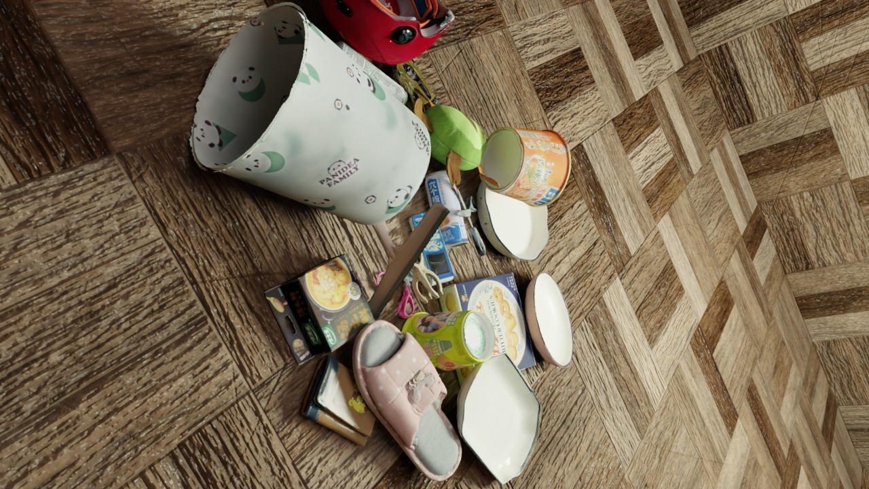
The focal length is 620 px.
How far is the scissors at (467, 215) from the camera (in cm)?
112.5
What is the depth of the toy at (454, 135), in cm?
108.0
